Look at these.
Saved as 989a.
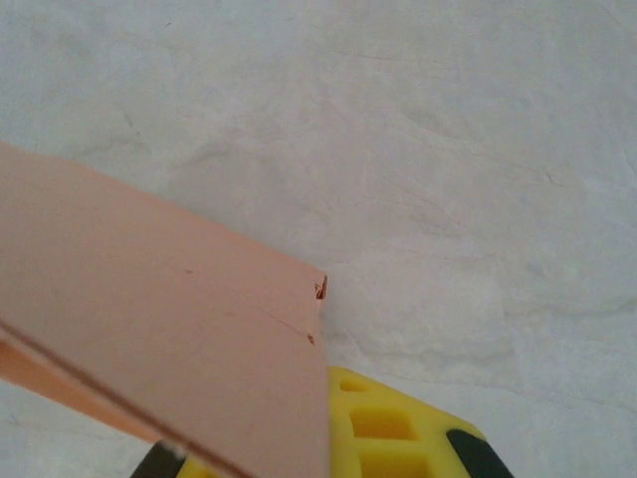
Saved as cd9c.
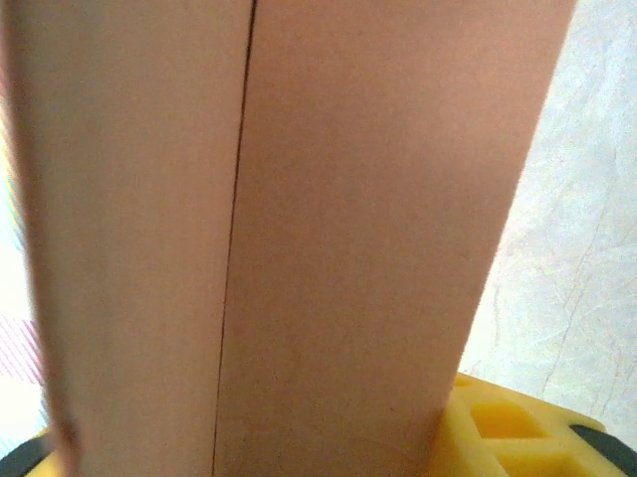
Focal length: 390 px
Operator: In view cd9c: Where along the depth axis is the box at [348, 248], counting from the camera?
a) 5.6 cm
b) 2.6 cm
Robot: a
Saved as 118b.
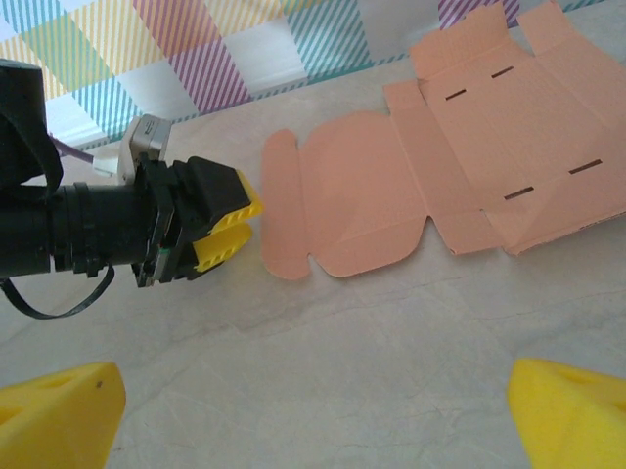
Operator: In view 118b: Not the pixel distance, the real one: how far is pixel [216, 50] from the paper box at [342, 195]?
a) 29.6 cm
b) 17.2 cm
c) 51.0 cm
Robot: a
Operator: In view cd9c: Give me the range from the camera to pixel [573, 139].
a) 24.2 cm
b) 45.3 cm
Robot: a
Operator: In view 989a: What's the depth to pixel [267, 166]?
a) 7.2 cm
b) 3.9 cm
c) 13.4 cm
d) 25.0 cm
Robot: d
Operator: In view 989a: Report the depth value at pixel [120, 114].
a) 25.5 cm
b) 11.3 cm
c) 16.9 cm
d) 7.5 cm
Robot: a
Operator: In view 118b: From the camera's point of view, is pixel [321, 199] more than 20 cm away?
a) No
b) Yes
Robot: b
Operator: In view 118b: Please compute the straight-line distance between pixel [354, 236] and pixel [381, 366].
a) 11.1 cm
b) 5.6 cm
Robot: a
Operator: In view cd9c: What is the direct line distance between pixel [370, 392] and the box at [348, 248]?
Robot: 2.5 cm
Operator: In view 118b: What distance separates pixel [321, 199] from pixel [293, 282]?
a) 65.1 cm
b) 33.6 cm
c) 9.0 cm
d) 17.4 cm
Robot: c
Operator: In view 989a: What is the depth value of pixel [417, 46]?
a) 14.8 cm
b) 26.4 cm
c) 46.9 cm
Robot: b
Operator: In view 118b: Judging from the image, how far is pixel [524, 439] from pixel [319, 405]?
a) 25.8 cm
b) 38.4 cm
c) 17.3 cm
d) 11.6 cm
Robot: c
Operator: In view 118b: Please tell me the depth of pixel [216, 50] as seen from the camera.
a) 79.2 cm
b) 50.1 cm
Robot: b
